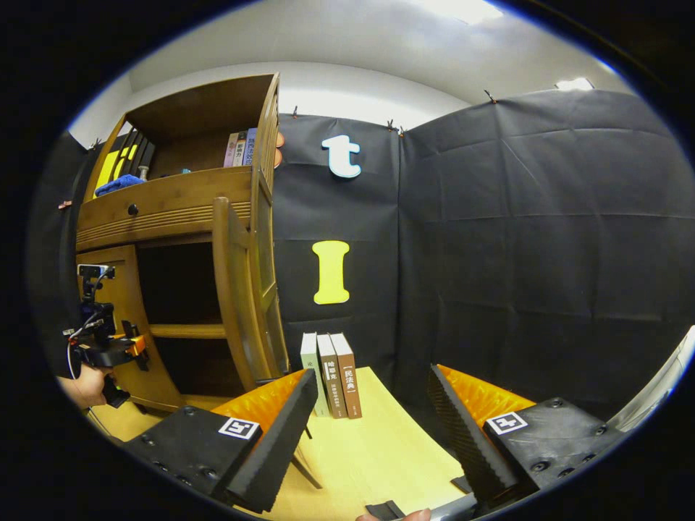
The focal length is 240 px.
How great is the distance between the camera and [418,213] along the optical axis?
3.569 feet

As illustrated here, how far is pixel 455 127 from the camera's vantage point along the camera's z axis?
2.843ft

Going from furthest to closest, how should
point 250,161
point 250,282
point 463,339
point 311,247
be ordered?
1. point 311,247
2. point 463,339
3. point 250,161
4. point 250,282

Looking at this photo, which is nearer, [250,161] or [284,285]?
[250,161]

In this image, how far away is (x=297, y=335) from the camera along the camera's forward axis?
1.028 m

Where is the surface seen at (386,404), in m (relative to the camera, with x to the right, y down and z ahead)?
(0.117, 0.527, 0.609)

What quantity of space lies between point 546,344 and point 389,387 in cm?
99.0

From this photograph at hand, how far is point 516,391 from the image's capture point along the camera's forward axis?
0.566 m

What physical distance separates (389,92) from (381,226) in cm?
121.2

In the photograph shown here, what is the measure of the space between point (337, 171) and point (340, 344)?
0.895 metres

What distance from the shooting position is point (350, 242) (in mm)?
1108

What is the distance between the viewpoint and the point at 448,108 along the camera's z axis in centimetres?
142.9

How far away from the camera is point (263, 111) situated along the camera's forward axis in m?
0.437

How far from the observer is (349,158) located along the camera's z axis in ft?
3.667

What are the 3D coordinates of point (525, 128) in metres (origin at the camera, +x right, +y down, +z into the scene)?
(0.653, -0.583, 0.544)

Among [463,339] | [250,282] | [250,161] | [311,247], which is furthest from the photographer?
[311,247]

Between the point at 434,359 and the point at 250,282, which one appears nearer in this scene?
the point at 250,282

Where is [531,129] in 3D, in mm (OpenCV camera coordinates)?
(663, -568, 524)

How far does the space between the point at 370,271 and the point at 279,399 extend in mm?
1059

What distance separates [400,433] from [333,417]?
0.701 feet

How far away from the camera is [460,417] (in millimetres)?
71

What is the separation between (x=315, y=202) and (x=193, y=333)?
0.823 m
